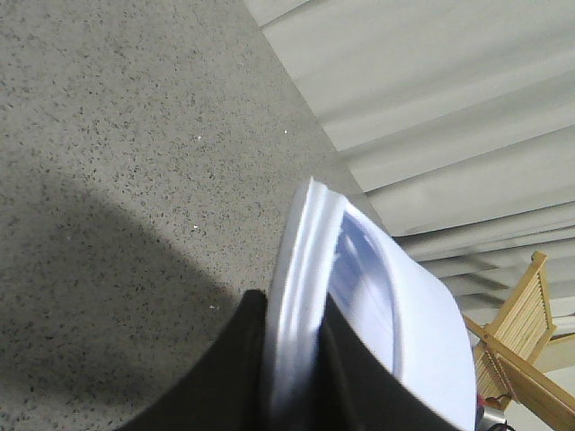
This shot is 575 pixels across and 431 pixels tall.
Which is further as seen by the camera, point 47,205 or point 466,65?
point 466,65

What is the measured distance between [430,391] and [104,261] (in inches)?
7.78

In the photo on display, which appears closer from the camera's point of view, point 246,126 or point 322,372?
point 322,372

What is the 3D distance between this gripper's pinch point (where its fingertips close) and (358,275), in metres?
0.043

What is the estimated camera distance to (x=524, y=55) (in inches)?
22.45

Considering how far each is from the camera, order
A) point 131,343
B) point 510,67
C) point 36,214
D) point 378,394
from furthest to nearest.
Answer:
point 510,67
point 131,343
point 36,214
point 378,394

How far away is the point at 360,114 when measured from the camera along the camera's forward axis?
66.5 centimetres

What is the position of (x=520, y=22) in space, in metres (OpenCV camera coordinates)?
(0.290, -0.218, 0.557)

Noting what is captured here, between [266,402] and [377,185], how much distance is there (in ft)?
2.431

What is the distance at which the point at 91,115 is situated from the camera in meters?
0.274

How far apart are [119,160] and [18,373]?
135 millimetres

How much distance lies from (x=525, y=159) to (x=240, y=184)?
21.88 inches

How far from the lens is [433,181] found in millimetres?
815

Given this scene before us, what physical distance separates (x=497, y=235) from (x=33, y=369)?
3.163 ft

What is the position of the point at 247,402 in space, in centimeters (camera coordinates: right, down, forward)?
(-0.6, 3.2, 7.0)

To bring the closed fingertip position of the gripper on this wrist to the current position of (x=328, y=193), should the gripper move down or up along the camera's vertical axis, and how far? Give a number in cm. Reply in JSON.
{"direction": "up", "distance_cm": 3.4}

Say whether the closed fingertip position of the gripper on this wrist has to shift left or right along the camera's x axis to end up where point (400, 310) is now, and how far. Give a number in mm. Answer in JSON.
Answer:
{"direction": "right", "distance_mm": 33}

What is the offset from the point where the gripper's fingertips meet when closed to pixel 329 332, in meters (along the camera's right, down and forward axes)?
(0.009, -0.005, -0.026)

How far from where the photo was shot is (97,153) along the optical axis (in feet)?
0.891

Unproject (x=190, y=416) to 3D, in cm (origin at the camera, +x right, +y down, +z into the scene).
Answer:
(-1.4, 3.1, 6.3)

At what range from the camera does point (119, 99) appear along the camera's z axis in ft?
0.985

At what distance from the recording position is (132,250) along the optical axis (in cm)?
27.8

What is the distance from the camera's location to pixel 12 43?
23.7 centimetres

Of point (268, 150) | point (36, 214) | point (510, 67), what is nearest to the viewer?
point (36, 214)

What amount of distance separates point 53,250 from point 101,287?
36mm

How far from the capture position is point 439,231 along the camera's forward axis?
3.305 ft

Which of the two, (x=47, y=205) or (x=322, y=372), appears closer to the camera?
(x=322, y=372)
